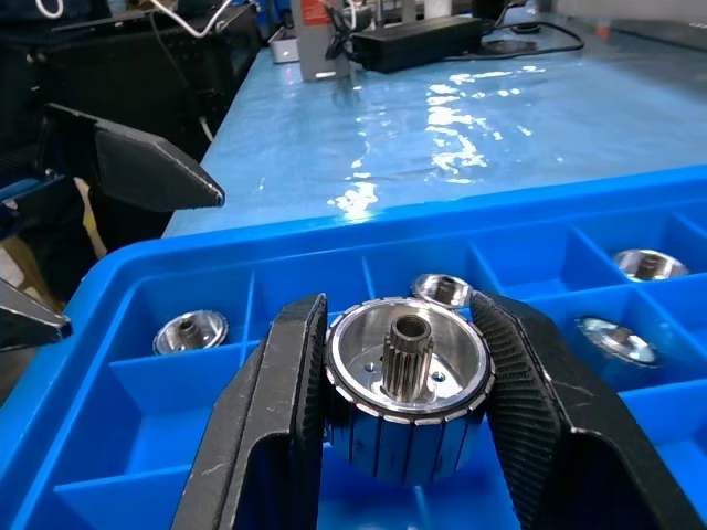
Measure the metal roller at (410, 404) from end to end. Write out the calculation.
Actual size ≈ 3.6 cm
Opposite edges: (410, 298), (410, 484)
Apparent size = 484 - 298 = 186 px
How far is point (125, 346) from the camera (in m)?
0.182
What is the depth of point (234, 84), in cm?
78.0
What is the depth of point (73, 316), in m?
0.172
